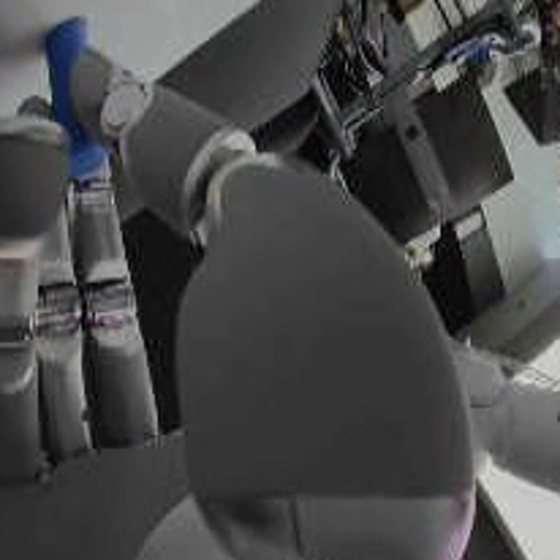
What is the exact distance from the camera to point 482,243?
3.098 m

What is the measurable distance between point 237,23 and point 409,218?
103.8cm

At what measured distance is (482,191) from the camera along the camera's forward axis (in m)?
1.093

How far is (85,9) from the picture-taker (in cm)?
10.0

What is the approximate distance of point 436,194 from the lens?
42.10 inches

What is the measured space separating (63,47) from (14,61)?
0.077 ft

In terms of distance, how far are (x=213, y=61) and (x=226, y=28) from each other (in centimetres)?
3.6

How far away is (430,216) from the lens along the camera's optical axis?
1.109m

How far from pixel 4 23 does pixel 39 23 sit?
14 mm

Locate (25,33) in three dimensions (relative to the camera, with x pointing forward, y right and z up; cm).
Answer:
(8.7, -7.9, 6.6)

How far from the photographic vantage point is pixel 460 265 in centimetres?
308.0

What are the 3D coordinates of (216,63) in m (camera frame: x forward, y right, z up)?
(0.242, -0.041, 0.125)

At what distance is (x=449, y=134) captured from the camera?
1.056m

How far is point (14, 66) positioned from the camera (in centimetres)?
9.5

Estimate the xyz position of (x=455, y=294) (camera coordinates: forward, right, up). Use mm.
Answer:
(3116, 1532, -127)

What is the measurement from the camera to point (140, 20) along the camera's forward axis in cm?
13.1
